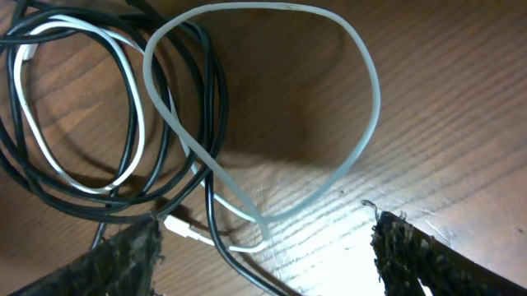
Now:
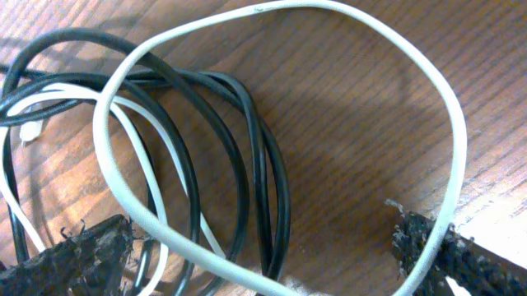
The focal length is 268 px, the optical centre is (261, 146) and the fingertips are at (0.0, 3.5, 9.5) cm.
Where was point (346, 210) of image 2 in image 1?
[269, 128]
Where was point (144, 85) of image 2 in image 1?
[132, 24]
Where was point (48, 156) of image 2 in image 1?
[41, 76]
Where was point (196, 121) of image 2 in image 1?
[170, 56]
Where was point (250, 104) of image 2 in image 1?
[211, 46]
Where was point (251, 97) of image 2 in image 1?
[211, 43]
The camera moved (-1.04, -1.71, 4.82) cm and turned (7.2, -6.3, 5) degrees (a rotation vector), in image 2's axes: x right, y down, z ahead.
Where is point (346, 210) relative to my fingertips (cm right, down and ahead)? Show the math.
In image 1: (269, 128)
Lens distortion: small
Corrected for the turn = (269, 128) rotated by (-7.2, 6.3, -5) degrees = (299, 160)
Shift in y = 160 - 210 = -50 px
Pixels from centre = 160 - 146 = 14 px
Depth = (focal length * move down - pixels from centre * move ahead) / shift = (268 * (-1.71) - 14 * 4.82) / (-50) = (-458.28 - 67.48) / (-50) = -525.76 / (-50) = 10.5 cm
Right of the camera = (x - centre x) * depth / focal length = (346 - 261) * 10.5 / 268 = 3.3 cm
Down from the camera = (y - centre y) * depth / focal length = (210 - 146) * 10.5 / 268 = 2.5 cm
From the fingertips = (right, down, depth) - fingertips = (3.3, 2.5, 10.5) - (0.0, 3.5, 9.5) = (3.3, -1.0, 1.0) cm
Would the fingertips close on that exact spot? maybe
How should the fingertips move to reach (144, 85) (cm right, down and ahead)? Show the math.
In image 1: (132, 24)
Lens distortion: small, but the shift is too small to rely on once the turn is undone
Estimated depth ≈ 12.0 cm
Right of the camera = (x - centre x) * depth / focal length = (144 - 261) * 12.0 / 268 = -5.2 cm
Down from the camera = (y - centre y) * depth / focal length = (85 - 146) * 12.0 / 268 = -2.7 cm
From the fingertips = (right, down, depth) - fingertips = (-5.2, -2.7, 12.0) - (0.0, 3.5, 9.5) = (-5.2, -6.2, 2.5) cm
Would the fingertips close on that exact spot? no
